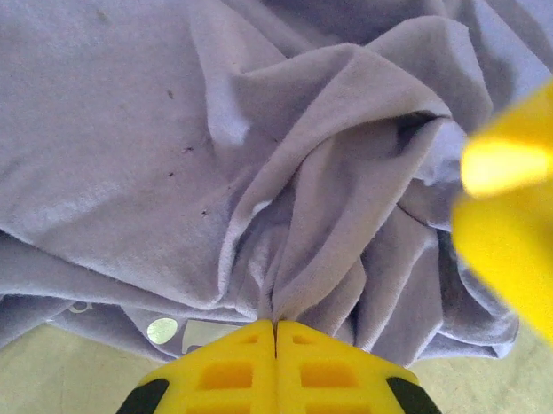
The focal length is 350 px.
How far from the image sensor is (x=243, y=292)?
0.11m

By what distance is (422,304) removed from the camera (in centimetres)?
13.2

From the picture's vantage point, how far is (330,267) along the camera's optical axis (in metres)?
0.09

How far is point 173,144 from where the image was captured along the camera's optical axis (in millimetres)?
119

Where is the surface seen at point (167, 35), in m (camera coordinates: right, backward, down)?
(-0.041, -0.129, -0.064)

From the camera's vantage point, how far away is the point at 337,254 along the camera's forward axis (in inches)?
3.64

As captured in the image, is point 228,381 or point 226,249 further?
point 226,249

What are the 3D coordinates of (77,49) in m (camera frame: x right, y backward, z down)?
(-0.067, -0.117, -0.053)

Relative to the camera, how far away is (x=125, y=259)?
0.10 m

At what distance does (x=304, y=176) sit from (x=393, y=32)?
0.255ft

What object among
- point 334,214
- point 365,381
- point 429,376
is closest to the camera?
point 365,381

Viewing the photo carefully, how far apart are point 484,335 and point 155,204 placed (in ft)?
0.44

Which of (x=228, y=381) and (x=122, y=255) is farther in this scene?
(x=122, y=255)

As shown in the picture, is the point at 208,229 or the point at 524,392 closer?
the point at 208,229

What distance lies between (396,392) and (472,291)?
87 millimetres

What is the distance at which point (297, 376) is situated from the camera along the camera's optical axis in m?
0.06

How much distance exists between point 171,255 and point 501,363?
20.3cm

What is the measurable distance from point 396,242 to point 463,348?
6.9cm

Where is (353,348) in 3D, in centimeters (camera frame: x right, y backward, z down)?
(1.6, -7.4, 3.0)

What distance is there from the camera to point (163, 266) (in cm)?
10.6

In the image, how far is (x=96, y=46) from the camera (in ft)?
0.39

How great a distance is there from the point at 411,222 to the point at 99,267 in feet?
0.35

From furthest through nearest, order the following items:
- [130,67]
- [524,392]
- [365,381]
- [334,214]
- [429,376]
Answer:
[524,392], [429,376], [130,67], [334,214], [365,381]
